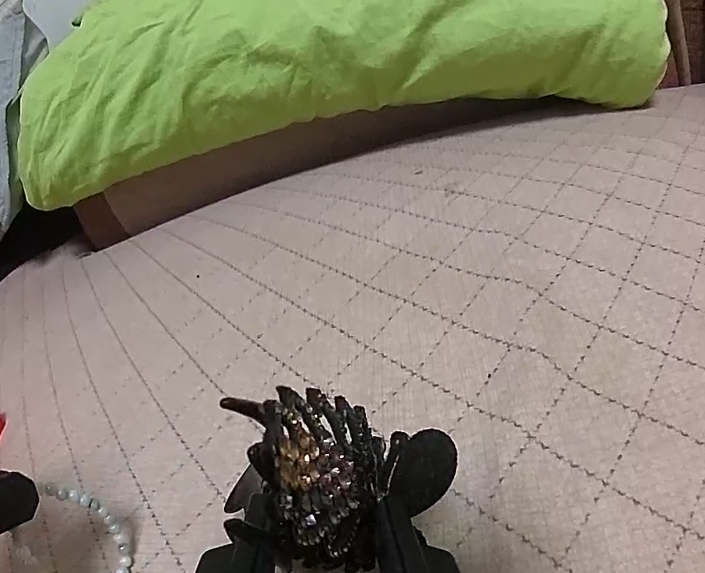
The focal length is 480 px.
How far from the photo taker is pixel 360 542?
93 mm

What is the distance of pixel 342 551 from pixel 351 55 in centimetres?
37.9

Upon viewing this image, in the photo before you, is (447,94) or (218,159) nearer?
(447,94)

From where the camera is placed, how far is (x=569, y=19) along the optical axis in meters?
0.322

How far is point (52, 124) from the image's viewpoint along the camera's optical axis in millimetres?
447

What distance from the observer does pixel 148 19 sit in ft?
1.362

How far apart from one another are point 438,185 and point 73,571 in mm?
341

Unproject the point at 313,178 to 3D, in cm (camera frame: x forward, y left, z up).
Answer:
(45.7, 3.6, 10.6)

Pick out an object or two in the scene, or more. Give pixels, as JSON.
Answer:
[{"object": "bracelet", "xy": [95, 564]}]

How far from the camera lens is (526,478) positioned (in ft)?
0.499

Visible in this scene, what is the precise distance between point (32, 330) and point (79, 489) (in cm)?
31.1

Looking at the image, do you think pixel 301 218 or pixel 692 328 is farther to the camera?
pixel 301 218

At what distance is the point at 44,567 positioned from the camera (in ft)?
0.601

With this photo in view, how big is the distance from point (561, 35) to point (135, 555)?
45.4cm

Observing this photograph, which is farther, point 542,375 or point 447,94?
point 447,94

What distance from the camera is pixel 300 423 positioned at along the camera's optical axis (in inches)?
4.04

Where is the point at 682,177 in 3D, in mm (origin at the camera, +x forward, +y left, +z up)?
(264, -220, 85)

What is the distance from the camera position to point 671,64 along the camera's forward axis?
0.418 metres
